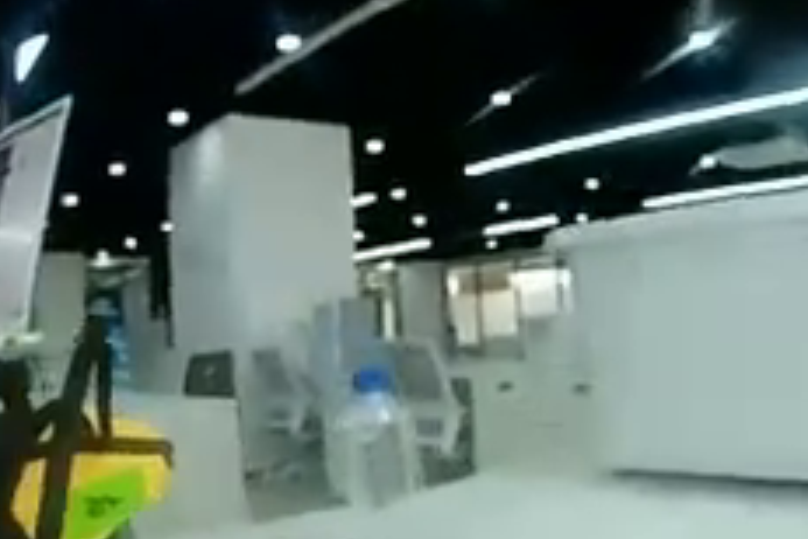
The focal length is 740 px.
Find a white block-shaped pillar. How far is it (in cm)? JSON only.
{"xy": [257, 187], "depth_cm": 484.7}
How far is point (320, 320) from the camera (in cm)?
430.2
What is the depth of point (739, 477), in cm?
69.6
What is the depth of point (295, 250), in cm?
497.8
